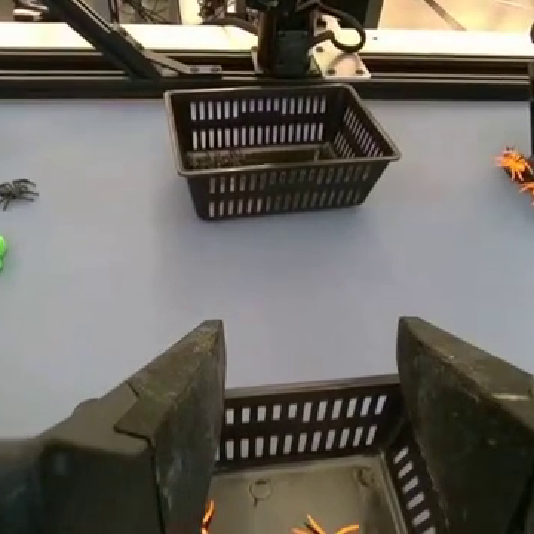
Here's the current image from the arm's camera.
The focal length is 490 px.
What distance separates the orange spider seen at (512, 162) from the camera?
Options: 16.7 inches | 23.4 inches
16.7 inches
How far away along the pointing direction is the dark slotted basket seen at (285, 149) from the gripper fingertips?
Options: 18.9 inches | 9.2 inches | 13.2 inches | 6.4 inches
13.2 inches
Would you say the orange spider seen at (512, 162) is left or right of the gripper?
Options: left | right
right
